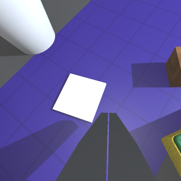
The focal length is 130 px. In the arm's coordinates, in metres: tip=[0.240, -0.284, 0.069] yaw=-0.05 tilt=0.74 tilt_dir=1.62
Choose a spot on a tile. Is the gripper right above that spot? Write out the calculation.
Tile: pixel (80, 97)
Where the gripper would land if lowered straight down: (111, 121)
Gap right in the image ≈ -0.034 m
Gap up in the image ≈ 0.026 m
Image right, in the arm's axes = (cos(yaw), sin(yaw)) = (cos(-0.05), sin(-0.05)) = (0.999, -0.050)
Image up, in the arm's axes = (-sin(yaw), cos(yaw)) = (0.050, 0.999)
Move = gap right · image right + gap up · image up = -0.034 · (0.999, -0.050) + 0.026 · (0.050, 0.999) = (-0.033, 0.028) m
Goal = tip + move = (0.240, -0.284) + (-0.033, 0.028) = (0.207, -0.256) m
Length of the move = √((-0.033)² + 0.028²) = 0.043 m
Lined up (within 0.02 m)? 0.043 ≥ 0.02, so no
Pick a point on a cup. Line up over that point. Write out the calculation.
Cup: pixel (14, 21)
Where the gripper would land if lowered straight down: (111, 121)
Gap right in the image ≈ -0.095 m
Gap up in the image ≈ 0.090 m
Image right, in the arm's axes = (cos(yaw), sin(yaw)) = (cos(-0.05), sin(-0.05)) = (0.999, -0.050)
Image up, in the arm's axes = (-sin(yaw), cos(yaw)) = (0.050, 0.999)
Move = gap right · image right + gap up · image up = -0.095 · (0.999, -0.050) + 0.090 · (0.050, 0.999) = (-0.090, 0.095) m
Goal = tip + move = (0.240, -0.284) + (-0.090, 0.095) = (0.150, -0.189) m
Length of the move = √((-0.090)² + 0.095²) = 0.131 m
Lined up before the move (within 0.02 m)? 0.131 ≥ 0.02, so no
